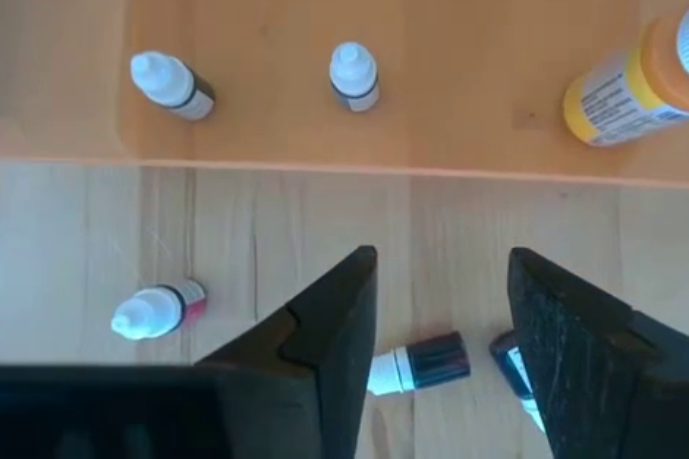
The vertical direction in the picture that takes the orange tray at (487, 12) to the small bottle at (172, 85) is down.
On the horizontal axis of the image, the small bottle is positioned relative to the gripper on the left.
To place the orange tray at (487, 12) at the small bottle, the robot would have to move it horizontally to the left in the image.
